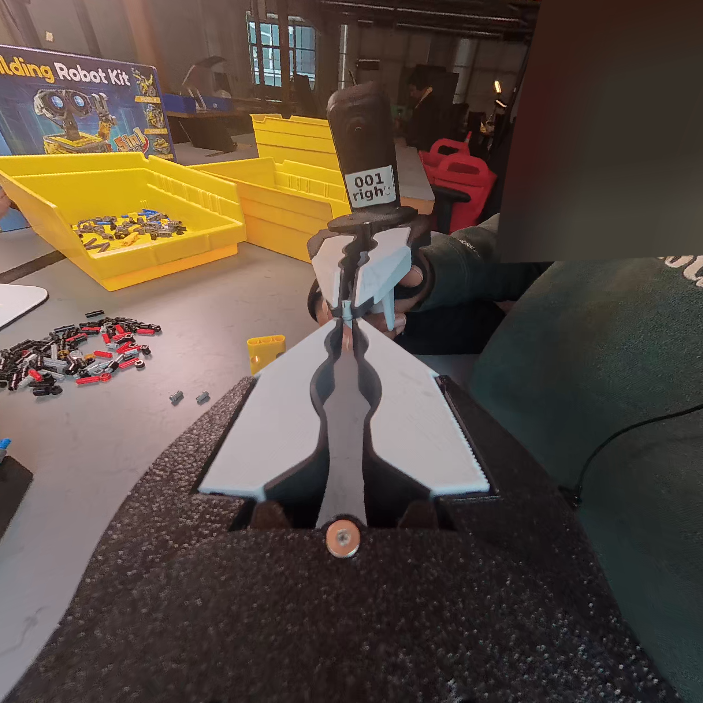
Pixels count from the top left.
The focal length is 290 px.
### Can you tell how far pixel (425,417) is from the camera?
1: 12.0 in
2: 7.7 in
3: 5.0 in
4: 3.2 in
4

### Quick one: depth of pixel (442,18)?
1: 64.9 in
2: 169.3 in
3: 104.8 in
2

### depth from camera for pixel (606,419)
1: 14.0 in
2: 6.7 in
2

